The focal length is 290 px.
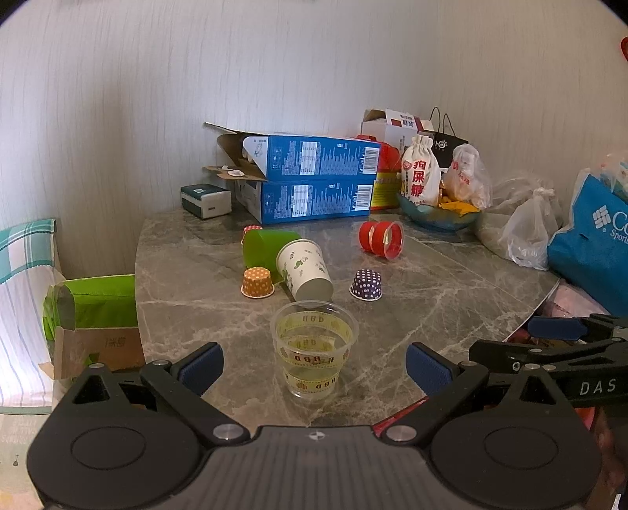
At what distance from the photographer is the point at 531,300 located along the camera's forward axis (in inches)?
17.93

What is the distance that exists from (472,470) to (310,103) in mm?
996

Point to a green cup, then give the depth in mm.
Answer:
(267, 247), 429 mm

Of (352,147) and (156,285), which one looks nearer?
(156,285)

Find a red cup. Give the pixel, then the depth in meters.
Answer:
(382, 238), 0.518 meters

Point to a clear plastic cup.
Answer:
(314,349)

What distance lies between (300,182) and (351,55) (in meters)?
0.59

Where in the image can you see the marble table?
(432, 298)

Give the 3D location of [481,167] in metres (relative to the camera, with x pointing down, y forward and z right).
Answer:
(-0.285, 0.636, 0.436)

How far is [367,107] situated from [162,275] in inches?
35.96

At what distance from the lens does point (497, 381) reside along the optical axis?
0.271 ft

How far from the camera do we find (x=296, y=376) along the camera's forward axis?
24.9cm

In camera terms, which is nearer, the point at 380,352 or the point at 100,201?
the point at 380,352

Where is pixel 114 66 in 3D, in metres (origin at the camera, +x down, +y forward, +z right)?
(-0.558, 0.481, -0.527)

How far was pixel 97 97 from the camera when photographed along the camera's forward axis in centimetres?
50.2

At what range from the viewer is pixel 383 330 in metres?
0.37

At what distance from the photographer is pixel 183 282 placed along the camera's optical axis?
0.43 meters

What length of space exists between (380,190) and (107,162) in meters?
0.79

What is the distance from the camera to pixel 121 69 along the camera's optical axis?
0.50 metres

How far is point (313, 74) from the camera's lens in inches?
30.88

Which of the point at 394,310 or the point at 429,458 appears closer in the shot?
the point at 429,458

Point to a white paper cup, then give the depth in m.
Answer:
(305, 271), 0.382 m

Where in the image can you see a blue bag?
(593, 243)
